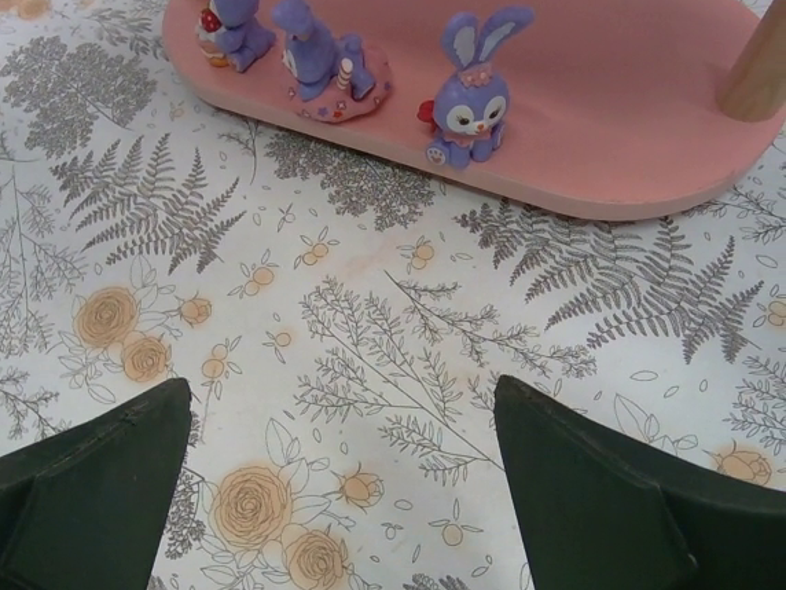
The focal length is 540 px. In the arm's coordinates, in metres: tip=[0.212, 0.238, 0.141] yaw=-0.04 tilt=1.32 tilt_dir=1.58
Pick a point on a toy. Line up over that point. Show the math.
Toy: pixel (470, 105)
Spot straight below the gripper: (386, 472)
Gap right in the picture ≈ 0.051 m
Gap up in the picture ≈ 0.150 m
Picture right, in the arm's axes = (cos(yaw), sin(yaw)) = (cos(-0.04), sin(-0.04)) = (0.999, -0.040)
Picture up, in the arm's axes = (-sin(yaw), cos(yaw)) = (0.040, 0.999)
Move = gap right · picture right + gap up · picture up = 0.051 · (0.999, -0.040) + 0.150 · (0.040, 0.999) = (0.057, 0.148) m
New position = tip + move = (0.212, 0.238) + (0.057, 0.148) = (0.269, 0.386) m
Length of the move = √(0.057² + 0.148²) = 0.159 m
Lined up to begin with (within 0.02 m)? 0.159 ≥ 0.02, so no
